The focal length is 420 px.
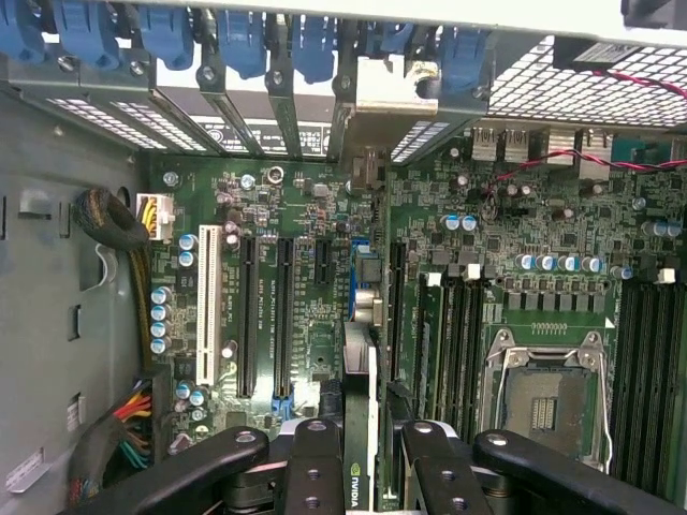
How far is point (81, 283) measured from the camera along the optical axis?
0.588 ft

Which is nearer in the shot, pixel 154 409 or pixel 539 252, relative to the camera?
pixel 154 409

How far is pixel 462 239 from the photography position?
244 millimetres

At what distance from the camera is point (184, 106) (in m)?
0.145

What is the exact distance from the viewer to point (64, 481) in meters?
0.170

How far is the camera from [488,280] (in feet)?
0.758

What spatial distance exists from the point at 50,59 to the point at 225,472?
12.2cm

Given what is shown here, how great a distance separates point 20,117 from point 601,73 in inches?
7.67

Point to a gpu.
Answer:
(356, 472)

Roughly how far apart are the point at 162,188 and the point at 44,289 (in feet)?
0.306

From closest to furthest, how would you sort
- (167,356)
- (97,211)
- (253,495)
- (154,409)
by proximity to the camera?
(253,495)
(97,211)
(154,409)
(167,356)

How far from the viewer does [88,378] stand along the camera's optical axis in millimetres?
187

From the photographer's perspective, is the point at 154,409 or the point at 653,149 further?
the point at 653,149

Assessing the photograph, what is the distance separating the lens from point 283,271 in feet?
0.776

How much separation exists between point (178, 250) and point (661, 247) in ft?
0.931

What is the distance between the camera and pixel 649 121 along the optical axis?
0.203m

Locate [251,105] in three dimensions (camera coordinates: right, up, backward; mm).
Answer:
(-31, 53, -143)

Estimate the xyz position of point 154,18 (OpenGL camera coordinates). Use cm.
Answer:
(-4.9, 6.3, -10.8)
